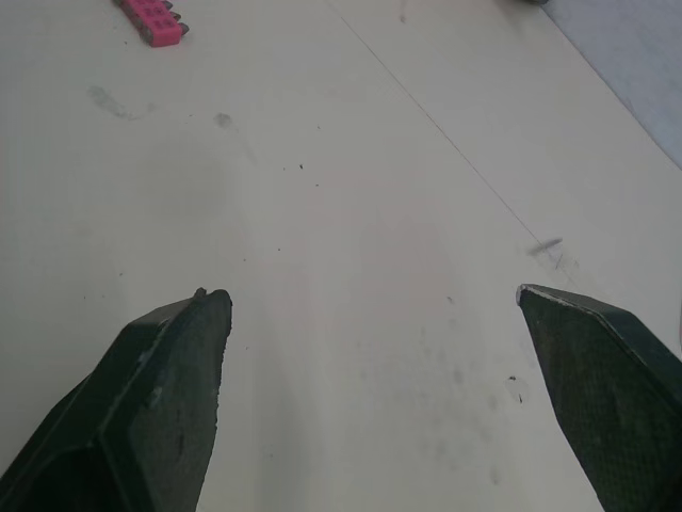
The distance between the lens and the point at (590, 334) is 7.2 cm.
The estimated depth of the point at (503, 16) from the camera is 50.8 cm.
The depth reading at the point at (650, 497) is 6.1 cm.
